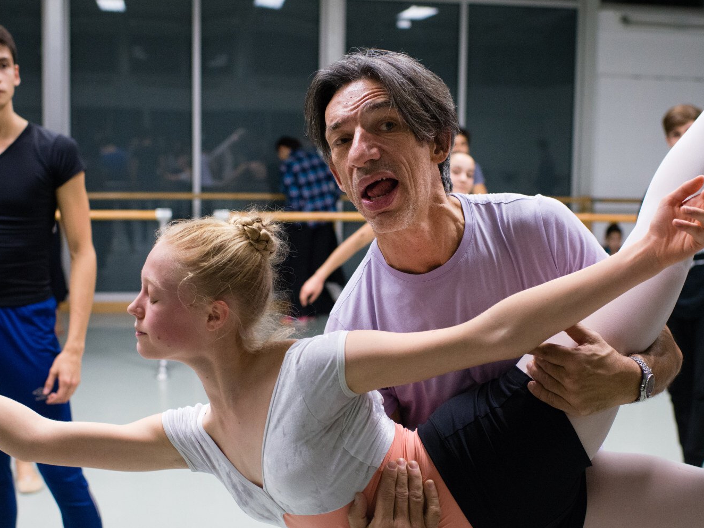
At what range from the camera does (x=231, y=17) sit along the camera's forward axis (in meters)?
8.42

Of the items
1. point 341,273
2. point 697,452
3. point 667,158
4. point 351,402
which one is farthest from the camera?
point 341,273

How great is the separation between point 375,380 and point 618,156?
819cm

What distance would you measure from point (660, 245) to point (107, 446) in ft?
3.07

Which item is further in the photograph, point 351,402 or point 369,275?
point 369,275

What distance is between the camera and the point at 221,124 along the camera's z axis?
8473mm

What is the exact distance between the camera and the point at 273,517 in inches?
56.2

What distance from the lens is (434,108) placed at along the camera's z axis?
59.4 inches

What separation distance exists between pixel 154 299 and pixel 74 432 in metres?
0.27

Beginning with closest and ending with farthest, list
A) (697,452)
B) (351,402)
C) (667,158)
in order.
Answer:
1. (351,402)
2. (667,158)
3. (697,452)

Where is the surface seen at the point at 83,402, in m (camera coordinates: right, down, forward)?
(-1.47, 0.76, 4.64)

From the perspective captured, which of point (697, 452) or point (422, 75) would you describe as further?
point (697, 452)

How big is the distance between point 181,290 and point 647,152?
27.4ft

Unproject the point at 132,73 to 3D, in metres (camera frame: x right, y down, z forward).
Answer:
(-2.14, -1.85, 8.34)

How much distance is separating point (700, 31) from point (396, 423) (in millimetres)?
8665

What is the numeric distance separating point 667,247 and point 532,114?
312 inches

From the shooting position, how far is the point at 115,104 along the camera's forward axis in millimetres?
8349

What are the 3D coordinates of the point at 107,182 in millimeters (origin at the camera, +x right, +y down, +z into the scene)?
(-2407, -798, 8401)

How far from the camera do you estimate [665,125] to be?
10.9 feet

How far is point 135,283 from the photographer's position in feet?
27.9

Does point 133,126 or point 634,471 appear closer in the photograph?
point 634,471

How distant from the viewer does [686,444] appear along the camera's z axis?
3154 millimetres

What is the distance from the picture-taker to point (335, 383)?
125cm
